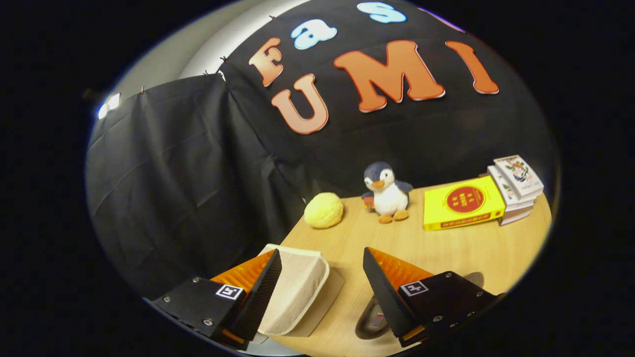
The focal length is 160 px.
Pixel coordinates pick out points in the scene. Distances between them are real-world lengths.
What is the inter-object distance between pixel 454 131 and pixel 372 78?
0.435m

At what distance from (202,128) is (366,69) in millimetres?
973

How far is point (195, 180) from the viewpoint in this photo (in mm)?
718

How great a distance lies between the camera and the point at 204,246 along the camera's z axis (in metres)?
0.650

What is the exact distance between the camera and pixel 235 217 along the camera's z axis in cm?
85.9

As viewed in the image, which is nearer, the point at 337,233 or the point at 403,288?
the point at 403,288

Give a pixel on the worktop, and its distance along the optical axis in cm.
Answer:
[446,248], 26.2 cm

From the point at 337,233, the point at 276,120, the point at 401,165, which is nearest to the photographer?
the point at 337,233

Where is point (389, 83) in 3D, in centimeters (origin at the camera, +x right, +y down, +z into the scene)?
(29.5, -46.2, 52.9)

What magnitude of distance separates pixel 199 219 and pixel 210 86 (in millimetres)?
1064

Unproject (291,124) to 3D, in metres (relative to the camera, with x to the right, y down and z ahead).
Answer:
(-0.157, -0.371, 0.926)

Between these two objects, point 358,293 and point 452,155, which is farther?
point 452,155

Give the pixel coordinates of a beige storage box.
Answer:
(297, 293)

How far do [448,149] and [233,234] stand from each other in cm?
122.1

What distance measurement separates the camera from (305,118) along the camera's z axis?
857 mm

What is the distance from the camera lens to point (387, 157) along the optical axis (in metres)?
0.738

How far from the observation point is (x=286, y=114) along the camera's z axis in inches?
35.26

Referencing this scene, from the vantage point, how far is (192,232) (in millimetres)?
626

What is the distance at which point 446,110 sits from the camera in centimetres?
46.2
